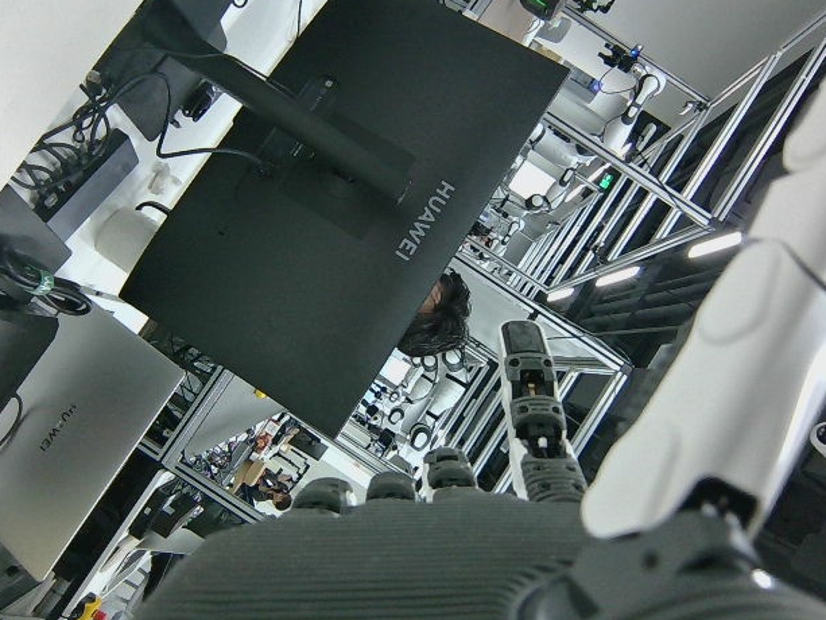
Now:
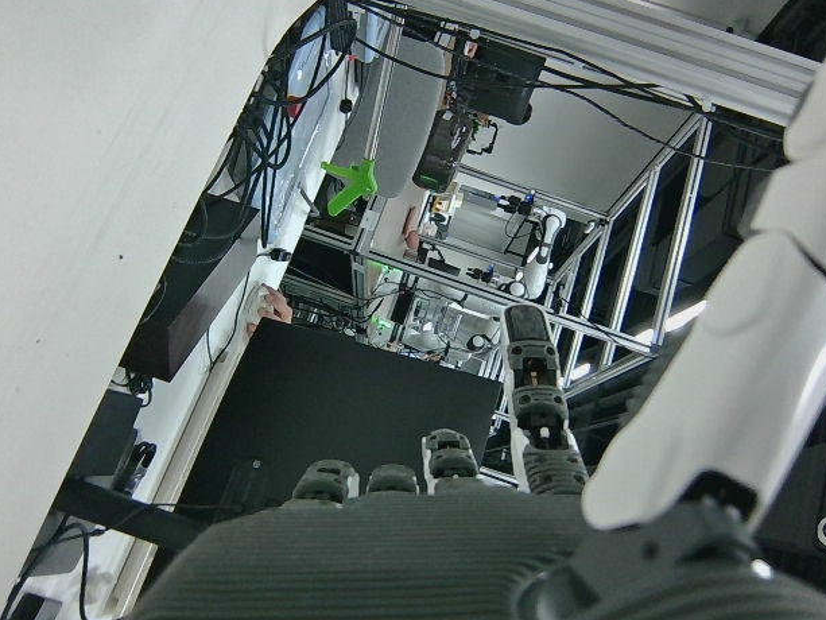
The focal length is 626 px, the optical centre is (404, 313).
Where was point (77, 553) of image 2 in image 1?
[158, 122]
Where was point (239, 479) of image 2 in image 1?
[310, 93]
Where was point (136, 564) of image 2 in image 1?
hidden
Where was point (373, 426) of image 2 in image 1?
[441, 78]
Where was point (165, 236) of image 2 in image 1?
out of view
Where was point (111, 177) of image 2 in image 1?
out of view
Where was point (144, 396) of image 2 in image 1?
[239, 3]
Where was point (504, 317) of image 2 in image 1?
moved
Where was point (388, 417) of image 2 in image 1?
[457, 74]
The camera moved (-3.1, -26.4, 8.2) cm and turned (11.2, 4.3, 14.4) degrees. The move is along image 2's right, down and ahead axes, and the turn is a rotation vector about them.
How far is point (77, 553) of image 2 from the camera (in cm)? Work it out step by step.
In image 1: (158, 122)
Lens distortion: small
Without the rotation = (158, 122) rotated by (-11.2, -4.3, -14.4) degrees = (85, 317)
Disparity in y = 317 − 553 = -236 px
Pixels from centre = 317 − 313 = 4 px
Depth = (focal length × move down − pixels from centre × move ahead) ÷ disparity = (626 × (-26.4) − 4 × 8.2) ÷ (-236) = (-16526.4 − 32.8) ÷ (-236) = -16559.2 ÷ (-236) = 70.2 cm
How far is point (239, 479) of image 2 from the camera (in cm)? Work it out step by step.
In image 1: (310, 93)
Lens distortion: small
Without the rotation = (310, 93) rotated by (-11.2, -4.3, -14.4) degrees = (231, 254)
Disparity in y = 254 − 479 = -225 px
Pixels from centre = 254 − 313 = -59 px
Depth = (focal length × move down − pixels from centre × move ahead) ÷ disparity = (626 × (-26.4) − (-59) × 8.2) ÷ (-225) = (-16526.4 − (-483.8)) ÷ (-225) = -16042.6 ÷ (-225) = 71.3 cm
